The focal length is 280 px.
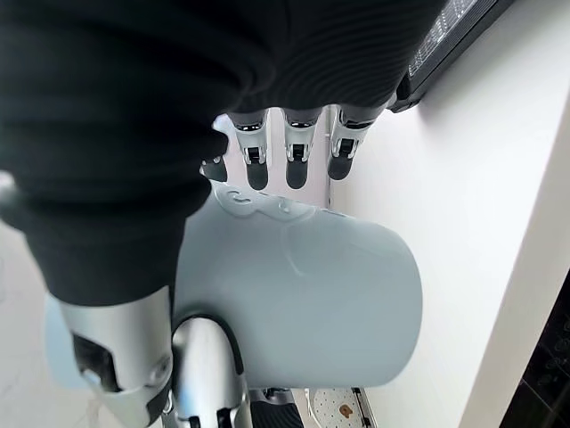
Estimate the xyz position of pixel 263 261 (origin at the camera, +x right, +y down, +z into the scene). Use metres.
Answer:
(-0.003, 0.013, 0.110)

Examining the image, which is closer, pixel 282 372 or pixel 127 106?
pixel 127 106

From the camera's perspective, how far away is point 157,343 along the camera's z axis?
0.082m

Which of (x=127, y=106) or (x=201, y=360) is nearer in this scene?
(x=127, y=106)

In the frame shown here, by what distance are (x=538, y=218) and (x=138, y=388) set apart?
10.56 inches

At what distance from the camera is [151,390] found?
0.086m

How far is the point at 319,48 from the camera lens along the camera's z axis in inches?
2.54

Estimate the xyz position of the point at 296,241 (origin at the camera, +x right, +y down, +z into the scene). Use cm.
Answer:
(1.0, 0.5, 11.5)

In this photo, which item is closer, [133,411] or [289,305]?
[133,411]

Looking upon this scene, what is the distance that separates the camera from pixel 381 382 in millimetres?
127

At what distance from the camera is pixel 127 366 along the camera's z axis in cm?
7.8

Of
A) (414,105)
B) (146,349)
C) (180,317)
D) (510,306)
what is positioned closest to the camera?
(146,349)

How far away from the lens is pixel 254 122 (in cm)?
12.4

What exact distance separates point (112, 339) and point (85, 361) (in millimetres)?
11

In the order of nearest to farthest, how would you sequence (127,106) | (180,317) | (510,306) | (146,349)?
(127,106), (146,349), (180,317), (510,306)

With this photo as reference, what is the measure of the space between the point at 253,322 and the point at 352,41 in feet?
0.303

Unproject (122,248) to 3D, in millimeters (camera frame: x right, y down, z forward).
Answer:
(-32, 4, 61)

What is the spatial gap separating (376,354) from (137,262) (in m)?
0.103

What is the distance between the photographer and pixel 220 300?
0.104 metres

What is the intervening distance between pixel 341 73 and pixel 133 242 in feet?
0.221

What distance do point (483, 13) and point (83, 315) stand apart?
0.274 m

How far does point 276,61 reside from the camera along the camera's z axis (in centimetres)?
6.4

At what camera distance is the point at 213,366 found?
0.300 feet
